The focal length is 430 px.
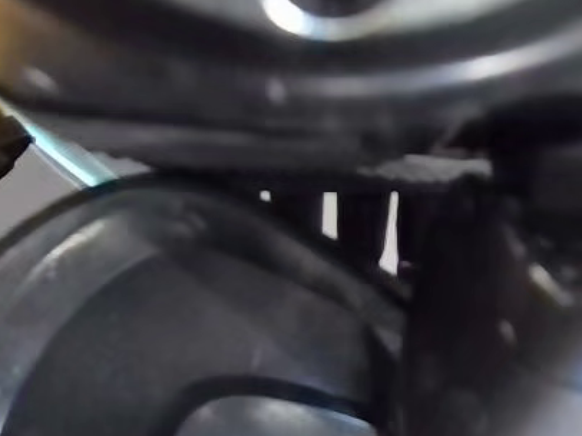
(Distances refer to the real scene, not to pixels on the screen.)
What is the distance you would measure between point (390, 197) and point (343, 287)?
0.108 feet

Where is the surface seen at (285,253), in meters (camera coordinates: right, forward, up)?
(-0.001, 0.091, -0.008)

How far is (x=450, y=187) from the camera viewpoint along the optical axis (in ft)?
0.212

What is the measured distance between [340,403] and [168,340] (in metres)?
0.041

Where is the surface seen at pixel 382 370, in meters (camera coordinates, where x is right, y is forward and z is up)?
(0.019, 0.087, -0.033)

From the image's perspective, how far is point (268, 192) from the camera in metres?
0.097

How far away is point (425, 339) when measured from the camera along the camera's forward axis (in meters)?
0.063

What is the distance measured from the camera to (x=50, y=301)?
9.4cm

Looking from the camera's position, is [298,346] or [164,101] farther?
[298,346]

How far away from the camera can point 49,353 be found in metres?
0.100

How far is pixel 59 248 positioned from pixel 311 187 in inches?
2.14

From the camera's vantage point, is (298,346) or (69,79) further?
(298,346)

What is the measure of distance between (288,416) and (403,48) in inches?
3.05

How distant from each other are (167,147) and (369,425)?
69 millimetres

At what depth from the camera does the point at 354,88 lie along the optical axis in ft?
0.161

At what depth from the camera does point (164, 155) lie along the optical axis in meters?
0.068

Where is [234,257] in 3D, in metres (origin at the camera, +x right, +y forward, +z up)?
(-0.013, 0.096, -0.009)

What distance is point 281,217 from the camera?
0.092 m

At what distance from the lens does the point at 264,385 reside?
0.307 feet

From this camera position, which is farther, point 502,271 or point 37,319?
point 37,319

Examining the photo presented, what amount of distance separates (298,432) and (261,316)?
1.09 inches
